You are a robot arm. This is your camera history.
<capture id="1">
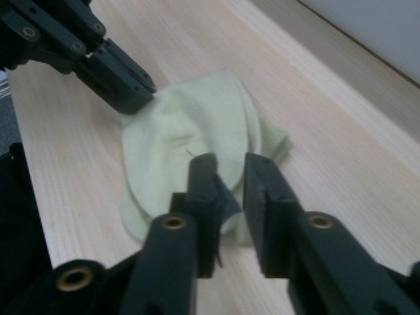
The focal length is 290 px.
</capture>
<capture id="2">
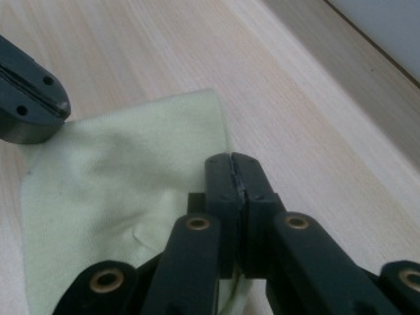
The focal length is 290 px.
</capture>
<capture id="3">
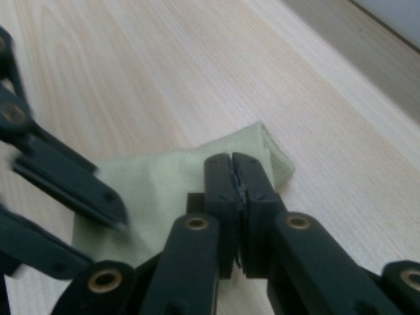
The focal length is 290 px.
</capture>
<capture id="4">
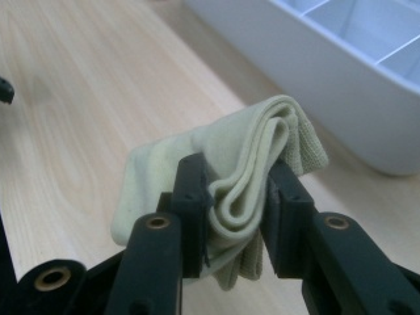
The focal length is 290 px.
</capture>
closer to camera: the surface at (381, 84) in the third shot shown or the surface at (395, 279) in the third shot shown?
surface at (395, 279) in the third shot shown
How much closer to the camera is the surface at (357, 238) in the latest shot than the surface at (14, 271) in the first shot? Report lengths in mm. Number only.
171
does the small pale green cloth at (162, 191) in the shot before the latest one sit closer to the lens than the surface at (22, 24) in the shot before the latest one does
yes
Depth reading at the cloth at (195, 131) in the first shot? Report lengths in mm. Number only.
163
